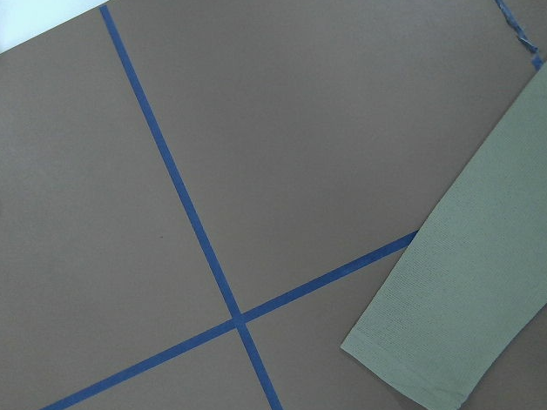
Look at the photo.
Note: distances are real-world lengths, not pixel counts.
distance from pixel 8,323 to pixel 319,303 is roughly 33 cm
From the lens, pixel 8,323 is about 43 cm away.
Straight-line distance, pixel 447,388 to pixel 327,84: 33 cm.
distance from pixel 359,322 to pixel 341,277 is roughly 5 cm
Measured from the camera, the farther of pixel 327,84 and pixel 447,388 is pixel 327,84.
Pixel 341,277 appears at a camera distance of 41 cm.
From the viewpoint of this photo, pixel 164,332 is 41 cm away.
